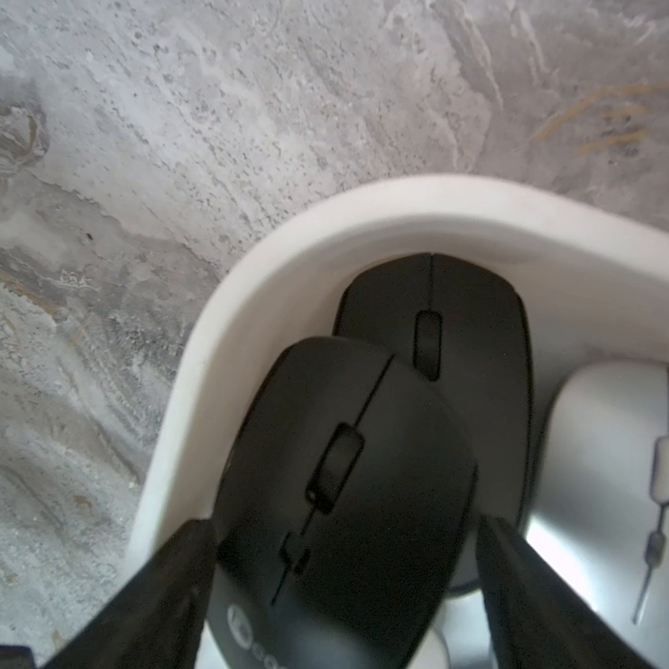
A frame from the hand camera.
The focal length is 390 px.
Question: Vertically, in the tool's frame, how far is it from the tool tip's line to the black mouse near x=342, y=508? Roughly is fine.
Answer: Up: 2 centimetres.

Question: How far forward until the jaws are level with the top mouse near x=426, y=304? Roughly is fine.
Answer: Approximately 3 centimetres.

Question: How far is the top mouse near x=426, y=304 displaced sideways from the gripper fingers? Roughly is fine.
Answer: Right: 2 centimetres.

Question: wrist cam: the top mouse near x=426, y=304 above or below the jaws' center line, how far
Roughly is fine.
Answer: Up: 4 centimetres.

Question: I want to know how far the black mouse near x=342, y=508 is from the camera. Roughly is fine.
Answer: Approximately 8 centimetres.

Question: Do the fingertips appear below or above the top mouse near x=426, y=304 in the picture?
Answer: Below.

